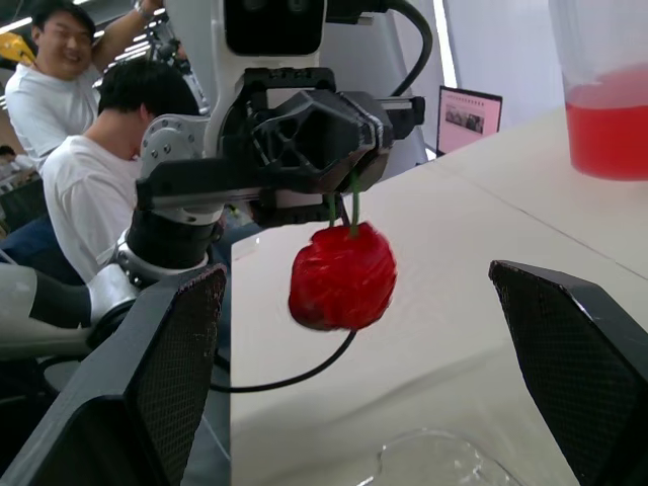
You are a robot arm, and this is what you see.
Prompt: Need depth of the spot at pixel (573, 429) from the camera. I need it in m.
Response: 0.071 metres.

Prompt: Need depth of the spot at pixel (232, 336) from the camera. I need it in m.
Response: 0.483 metres.

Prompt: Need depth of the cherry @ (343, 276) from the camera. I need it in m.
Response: 0.114 metres.

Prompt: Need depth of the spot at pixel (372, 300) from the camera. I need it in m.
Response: 0.117 metres.

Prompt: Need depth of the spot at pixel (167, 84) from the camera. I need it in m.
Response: 0.891 metres.

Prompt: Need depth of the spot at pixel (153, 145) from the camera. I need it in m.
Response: 0.248 metres.

